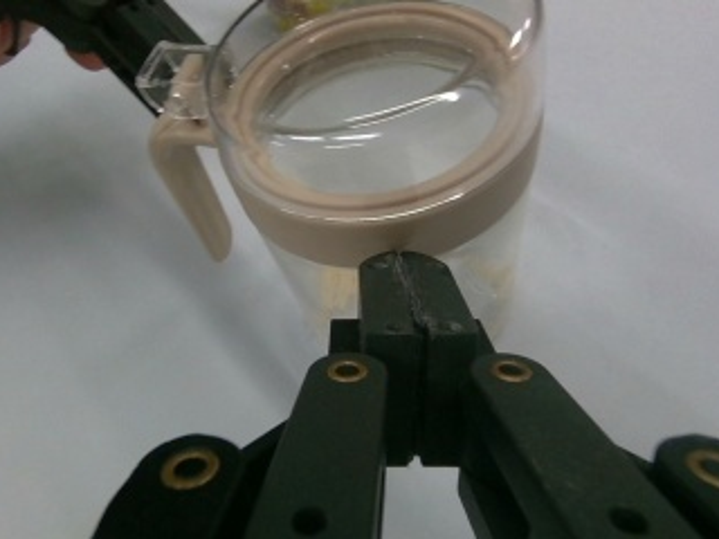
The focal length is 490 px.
**What is the depth value of pixel <387, 218>?
a. 9.9 centimeters b. 5.5 centimeters**
a

**How far does pixel <14, 364> lie from the point of view of this shot?
a. 9.8 centimeters b. 21.1 centimeters**
b

**Please tell me the depth of pixel <176, 227> as seen from the camera.
a. 10.7 centimeters b. 23.7 centimeters c. 15.9 centimeters**
b

**Which of these is closer to the viewer: pixel <138, 445> or pixel <86, 263>?
a. pixel <86, 263> b. pixel <138, 445>**
b

**Camera distance of pixel <108, 259>?
a. 13.0 centimeters b. 23.4 centimeters**
b

